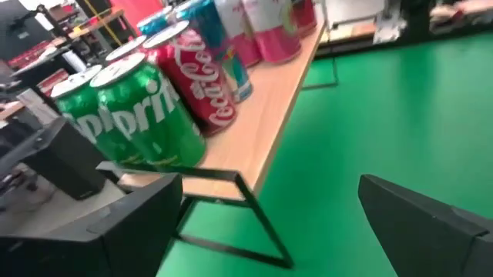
Does the left half of the photo contain less or more of the green can located at (137,95) than the right half? Format: JSON
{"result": "more"}
Is a left pan the correct fix for the green can located at (137,95) being off-centre? Format: JSON
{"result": "yes"}
Measuring the gap starting at the gripper and ending at the Coke can located at (179,52), which direction would the ruler point, from the camera's view, right or left? Format: JSON
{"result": "left"}
